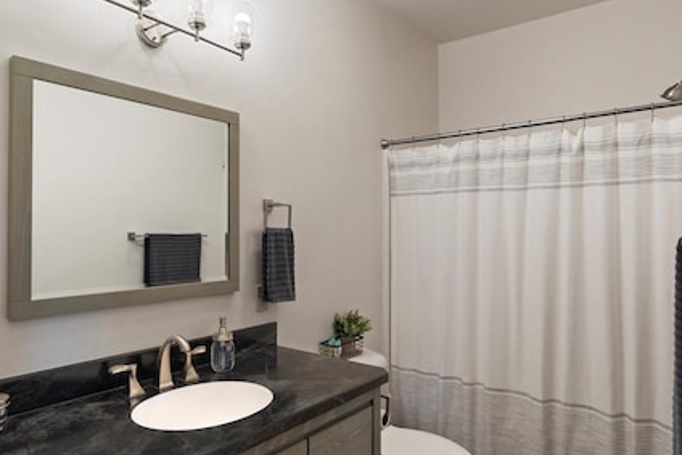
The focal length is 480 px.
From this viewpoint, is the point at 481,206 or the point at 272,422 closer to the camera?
the point at 272,422

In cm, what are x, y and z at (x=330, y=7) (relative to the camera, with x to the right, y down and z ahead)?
(-6, -111, 246)

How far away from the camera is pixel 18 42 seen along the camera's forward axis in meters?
1.29

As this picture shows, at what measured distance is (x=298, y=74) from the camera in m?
2.26

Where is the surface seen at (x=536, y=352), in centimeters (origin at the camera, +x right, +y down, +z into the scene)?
(91, 60, 234)

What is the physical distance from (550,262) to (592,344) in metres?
0.40

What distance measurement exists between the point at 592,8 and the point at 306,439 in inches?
115

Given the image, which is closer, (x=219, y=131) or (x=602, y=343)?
(x=219, y=131)

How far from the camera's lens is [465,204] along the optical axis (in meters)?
2.57

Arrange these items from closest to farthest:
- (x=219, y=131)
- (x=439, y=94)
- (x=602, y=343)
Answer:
(x=219, y=131) → (x=602, y=343) → (x=439, y=94)

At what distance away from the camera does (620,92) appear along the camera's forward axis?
113 inches

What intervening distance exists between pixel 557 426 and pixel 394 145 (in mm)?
1653

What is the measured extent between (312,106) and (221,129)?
61cm

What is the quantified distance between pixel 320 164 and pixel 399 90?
3.07 feet

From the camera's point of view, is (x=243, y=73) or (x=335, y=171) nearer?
(x=243, y=73)

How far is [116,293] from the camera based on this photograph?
1492mm

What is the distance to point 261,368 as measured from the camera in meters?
1.69

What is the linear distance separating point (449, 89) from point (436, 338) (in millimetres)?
1745

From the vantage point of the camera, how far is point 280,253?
2.01 meters

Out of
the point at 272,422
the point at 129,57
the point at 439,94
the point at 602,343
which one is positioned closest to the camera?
the point at 272,422

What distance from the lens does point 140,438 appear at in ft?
3.61

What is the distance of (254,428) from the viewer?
3.77ft

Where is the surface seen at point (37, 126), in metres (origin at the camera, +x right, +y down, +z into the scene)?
(-0.87, -0.29, 1.32)
